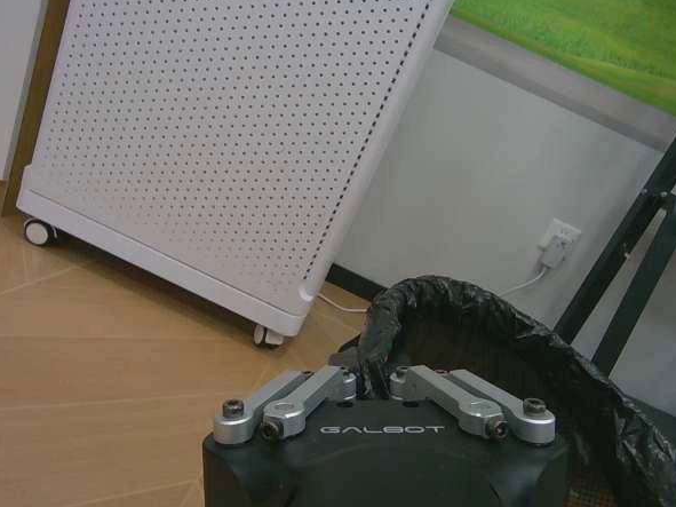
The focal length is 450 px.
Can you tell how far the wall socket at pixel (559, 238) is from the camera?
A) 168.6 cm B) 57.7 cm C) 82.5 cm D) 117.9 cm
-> D) 117.9 cm
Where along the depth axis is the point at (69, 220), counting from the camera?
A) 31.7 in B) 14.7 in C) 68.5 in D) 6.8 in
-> A) 31.7 in
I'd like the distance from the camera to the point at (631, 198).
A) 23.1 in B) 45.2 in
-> B) 45.2 in
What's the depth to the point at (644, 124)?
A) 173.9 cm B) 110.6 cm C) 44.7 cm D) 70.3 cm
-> B) 110.6 cm
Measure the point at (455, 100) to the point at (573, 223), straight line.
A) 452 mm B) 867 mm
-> A) 452 mm
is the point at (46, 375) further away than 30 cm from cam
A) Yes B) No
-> A) Yes
